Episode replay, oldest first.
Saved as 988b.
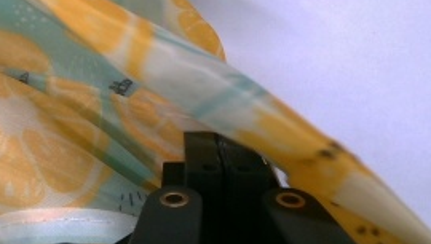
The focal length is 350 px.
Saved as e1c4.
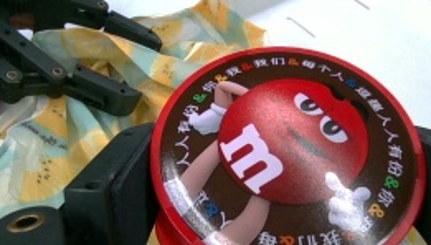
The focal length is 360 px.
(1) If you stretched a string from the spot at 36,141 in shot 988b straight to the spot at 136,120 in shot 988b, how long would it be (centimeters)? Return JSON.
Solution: {"estimate_cm": 2.7}
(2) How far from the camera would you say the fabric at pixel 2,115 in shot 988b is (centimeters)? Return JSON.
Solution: {"estimate_cm": 8.7}
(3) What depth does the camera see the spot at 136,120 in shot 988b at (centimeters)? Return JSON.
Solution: {"estimate_cm": 9.3}
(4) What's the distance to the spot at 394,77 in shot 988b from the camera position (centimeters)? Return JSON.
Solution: {"estimate_cm": 13.2}
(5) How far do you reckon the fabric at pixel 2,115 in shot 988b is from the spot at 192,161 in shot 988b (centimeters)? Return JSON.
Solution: {"estimate_cm": 5.3}
